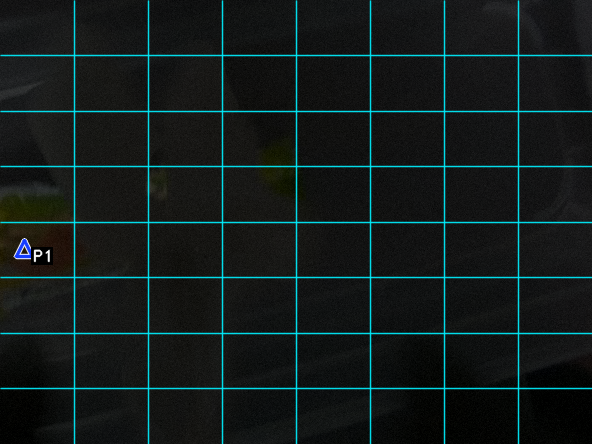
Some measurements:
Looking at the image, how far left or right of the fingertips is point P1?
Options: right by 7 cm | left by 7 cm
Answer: left by 7 cm
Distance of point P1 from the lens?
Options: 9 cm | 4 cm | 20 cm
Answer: 20 cm
